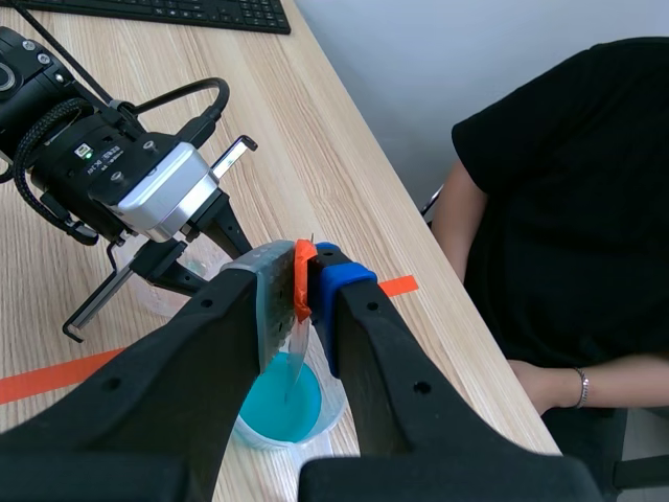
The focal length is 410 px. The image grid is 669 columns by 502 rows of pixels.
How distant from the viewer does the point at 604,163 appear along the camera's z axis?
20.76 inches

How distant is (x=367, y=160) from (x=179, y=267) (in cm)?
38.9

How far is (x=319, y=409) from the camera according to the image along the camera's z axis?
348mm

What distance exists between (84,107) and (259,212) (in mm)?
250

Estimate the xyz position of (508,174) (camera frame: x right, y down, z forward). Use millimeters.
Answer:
(261, -116, 635)

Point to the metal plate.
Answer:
(277, 303)

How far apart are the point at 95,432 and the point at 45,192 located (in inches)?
9.63

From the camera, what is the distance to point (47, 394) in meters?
0.321

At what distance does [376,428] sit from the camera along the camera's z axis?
0.235ft

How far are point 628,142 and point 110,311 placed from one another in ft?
2.032

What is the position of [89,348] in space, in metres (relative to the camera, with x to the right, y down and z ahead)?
(-0.216, 0.086, 0.348)

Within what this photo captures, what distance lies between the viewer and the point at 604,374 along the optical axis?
624mm

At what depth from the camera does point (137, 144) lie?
0.663ft

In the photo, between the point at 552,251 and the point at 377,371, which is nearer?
the point at 377,371

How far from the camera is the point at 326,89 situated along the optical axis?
2.156ft

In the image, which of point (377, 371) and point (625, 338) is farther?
point (625, 338)

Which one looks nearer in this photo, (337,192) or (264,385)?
(264,385)

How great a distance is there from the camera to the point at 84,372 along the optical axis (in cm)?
33.7
